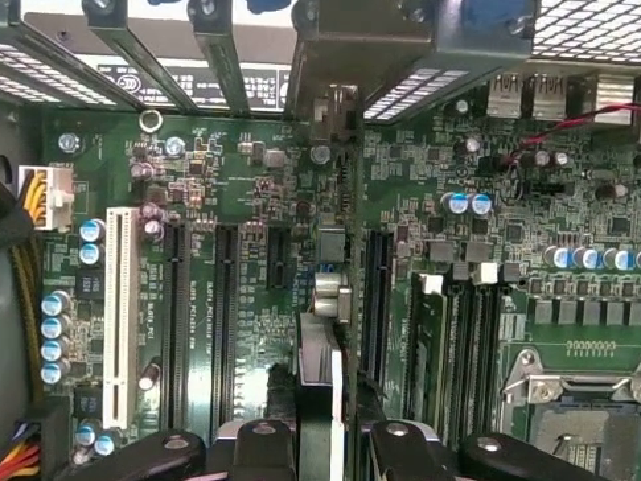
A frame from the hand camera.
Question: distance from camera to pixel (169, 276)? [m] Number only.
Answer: 0.206

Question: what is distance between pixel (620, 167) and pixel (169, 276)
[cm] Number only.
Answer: 19.3

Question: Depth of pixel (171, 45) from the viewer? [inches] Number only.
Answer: 4.5

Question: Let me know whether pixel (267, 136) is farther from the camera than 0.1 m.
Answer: yes

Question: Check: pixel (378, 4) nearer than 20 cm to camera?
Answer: yes

